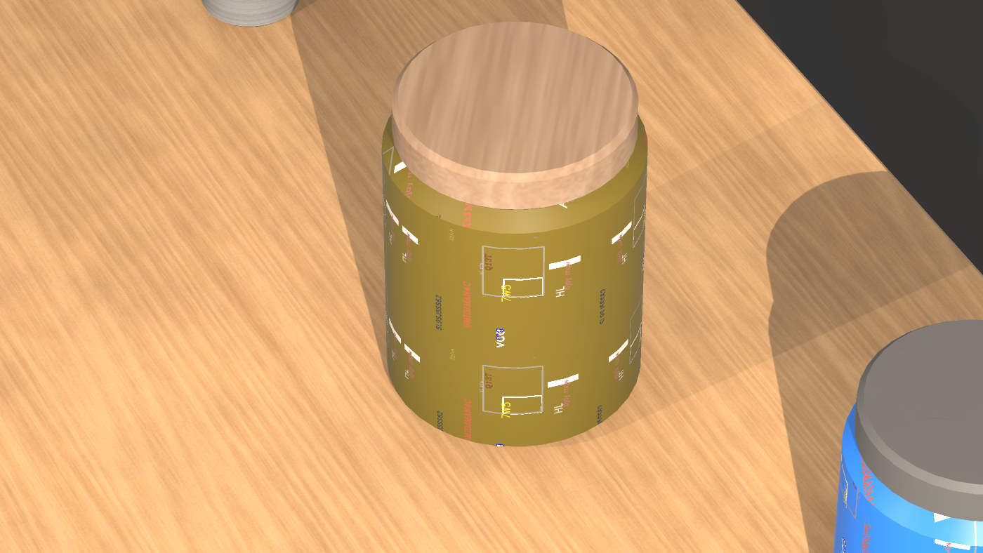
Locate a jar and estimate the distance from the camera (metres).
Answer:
(514, 234), 1.277 metres

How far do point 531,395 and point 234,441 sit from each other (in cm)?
10.1

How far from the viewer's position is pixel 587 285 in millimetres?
1300

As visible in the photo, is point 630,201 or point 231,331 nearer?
point 630,201

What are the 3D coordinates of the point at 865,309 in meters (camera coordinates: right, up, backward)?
(0.125, -0.011, -1.395)

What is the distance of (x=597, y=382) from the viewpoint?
133.3 centimetres

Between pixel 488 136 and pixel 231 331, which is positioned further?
pixel 231 331

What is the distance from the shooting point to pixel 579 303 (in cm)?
130.4

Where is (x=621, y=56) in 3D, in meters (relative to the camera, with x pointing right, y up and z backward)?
(0.047, 0.079, -1.493)

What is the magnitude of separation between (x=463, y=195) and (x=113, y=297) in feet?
0.574

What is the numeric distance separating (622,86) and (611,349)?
0.290 feet

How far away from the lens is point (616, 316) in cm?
132.1

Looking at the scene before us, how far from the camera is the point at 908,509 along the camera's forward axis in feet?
3.947

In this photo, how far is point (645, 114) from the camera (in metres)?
1.469

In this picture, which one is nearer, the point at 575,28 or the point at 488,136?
the point at 488,136

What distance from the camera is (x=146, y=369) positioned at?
1.374 meters

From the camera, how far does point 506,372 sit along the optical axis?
131.7 centimetres

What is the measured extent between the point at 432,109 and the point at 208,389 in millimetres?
140
